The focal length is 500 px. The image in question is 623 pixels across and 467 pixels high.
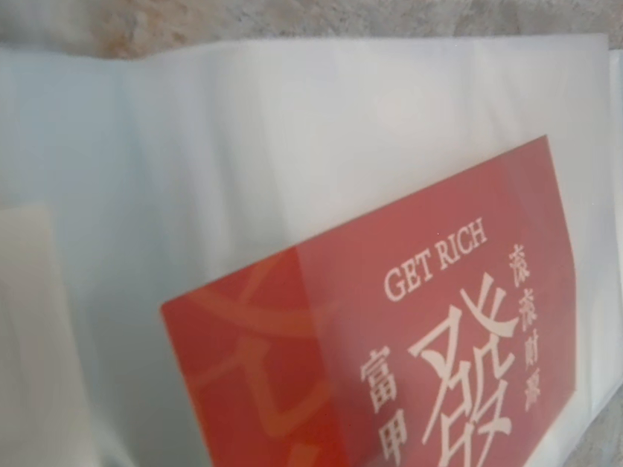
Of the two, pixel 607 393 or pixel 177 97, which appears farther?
pixel 607 393

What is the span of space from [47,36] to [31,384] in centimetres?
5.5

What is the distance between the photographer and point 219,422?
0.081 metres

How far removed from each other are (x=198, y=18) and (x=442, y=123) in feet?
0.207

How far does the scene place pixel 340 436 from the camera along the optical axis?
9.8cm

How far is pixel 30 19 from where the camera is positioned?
90 mm

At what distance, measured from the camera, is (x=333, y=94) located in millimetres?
103

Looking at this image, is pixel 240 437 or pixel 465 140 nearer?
pixel 240 437

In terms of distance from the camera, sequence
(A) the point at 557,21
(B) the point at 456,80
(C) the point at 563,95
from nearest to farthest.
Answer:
(B) the point at 456,80 → (C) the point at 563,95 → (A) the point at 557,21

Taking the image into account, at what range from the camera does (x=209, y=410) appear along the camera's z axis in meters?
0.080

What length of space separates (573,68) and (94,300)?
185mm

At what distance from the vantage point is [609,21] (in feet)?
0.759

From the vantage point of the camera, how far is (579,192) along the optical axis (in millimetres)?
188

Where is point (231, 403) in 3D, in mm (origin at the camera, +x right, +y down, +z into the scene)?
(-12, 25, 83)

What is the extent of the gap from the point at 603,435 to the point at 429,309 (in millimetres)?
187

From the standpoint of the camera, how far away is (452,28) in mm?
158

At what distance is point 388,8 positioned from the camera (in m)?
0.140

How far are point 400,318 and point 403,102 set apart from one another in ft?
0.156

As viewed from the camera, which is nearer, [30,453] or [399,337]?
[30,453]

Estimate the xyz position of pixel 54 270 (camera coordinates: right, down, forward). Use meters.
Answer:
(-0.035, 0.005, 0.074)

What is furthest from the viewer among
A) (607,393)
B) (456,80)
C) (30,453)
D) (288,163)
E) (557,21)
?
(607,393)

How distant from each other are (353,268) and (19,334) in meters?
0.057

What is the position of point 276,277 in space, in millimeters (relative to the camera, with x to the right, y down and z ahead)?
(-6, 7, 90)
